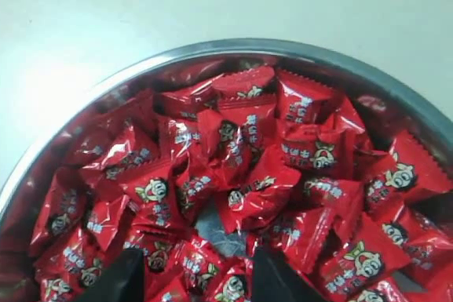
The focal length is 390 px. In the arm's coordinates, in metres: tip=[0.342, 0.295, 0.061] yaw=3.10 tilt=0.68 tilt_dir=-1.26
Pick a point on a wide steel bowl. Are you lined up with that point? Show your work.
Wide steel bowl: at (1, 288)
Where the gripper would land, going straight down: (229, 277)
Gap right in the image: about -0.110 m
Gap up in the image: about -0.007 m
Image right, in the arm's axes = (cos(yaw), sin(yaw)) = (cos(3.10), sin(3.10)) = (-0.999, 0.042)
Image up, in the arm's axes = (-sin(yaw), cos(yaw)) = (-0.042, -0.999)
Move = gap right * image right + gap up * image up = -0.110 * (-0.999, 0.042) + (-0.007) * (-0.042, -0.999) = (0.110, 0.002) m
Target = tip + move = (0.342, 0.295) + (0.110, 0.002) = (0.452, 0.297) m
Length of the move = sqrt(0.110^2 + 0.002^2) = 0.110 m
Lined up (within 0.02 m)? 0.110 >= 0.02, so no
